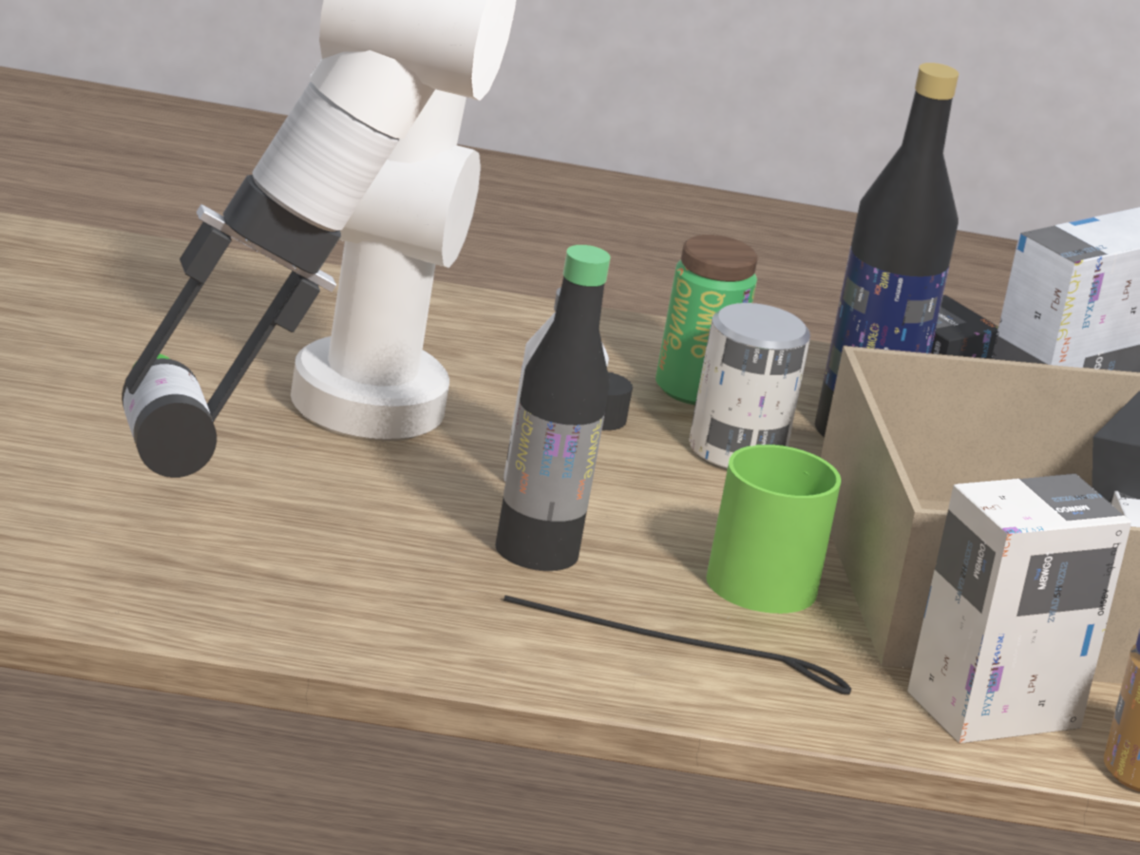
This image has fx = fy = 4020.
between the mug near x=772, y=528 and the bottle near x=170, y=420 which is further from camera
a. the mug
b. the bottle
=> a
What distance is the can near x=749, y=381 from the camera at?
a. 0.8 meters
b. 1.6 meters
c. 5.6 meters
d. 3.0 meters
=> d
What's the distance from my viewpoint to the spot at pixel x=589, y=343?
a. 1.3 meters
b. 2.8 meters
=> b
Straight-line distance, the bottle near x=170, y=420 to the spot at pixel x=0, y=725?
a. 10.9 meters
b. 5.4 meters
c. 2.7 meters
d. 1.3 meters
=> d
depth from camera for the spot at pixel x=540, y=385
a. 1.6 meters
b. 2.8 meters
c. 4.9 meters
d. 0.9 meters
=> b
